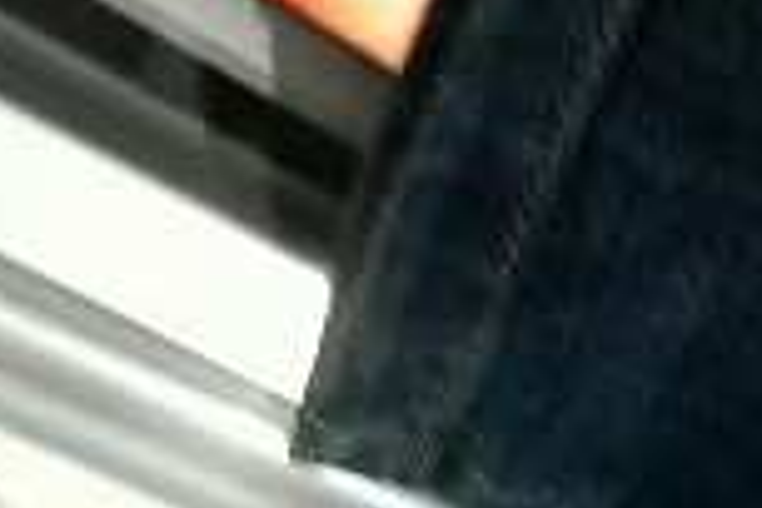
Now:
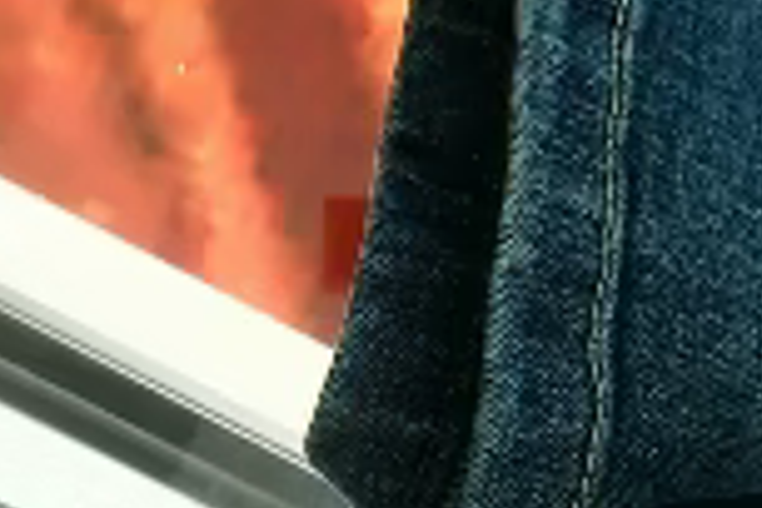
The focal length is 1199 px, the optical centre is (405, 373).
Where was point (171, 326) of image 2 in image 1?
out of view
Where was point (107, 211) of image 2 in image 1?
out of view
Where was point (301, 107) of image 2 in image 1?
out of view
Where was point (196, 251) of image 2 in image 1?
out of view
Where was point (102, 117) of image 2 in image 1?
out of view
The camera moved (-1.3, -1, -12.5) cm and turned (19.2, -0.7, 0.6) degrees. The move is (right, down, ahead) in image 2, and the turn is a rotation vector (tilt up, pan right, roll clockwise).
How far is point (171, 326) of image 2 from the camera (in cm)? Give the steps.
Match in image 1: out of view, so can't triangulate
Depth ≈ 29.7 cm
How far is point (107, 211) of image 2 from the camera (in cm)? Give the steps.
Match in image 1: out of view, so can't triangulate
Depth ≈ 29.0 cm
